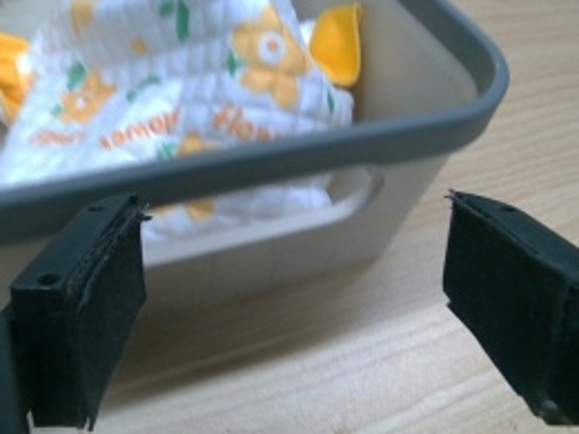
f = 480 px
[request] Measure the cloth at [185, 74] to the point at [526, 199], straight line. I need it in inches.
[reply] Around 7.1 in.
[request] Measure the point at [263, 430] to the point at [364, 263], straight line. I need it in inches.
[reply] Around 3.1 in.
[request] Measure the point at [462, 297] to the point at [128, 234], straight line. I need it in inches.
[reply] Around 2.6 in.
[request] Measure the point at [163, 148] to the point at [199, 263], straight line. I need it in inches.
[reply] Around 1.6 in.
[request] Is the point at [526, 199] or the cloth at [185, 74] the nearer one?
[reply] I'd say the cloth at [185, 74].
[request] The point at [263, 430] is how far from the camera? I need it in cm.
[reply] I'd estimate 16.1 cm.
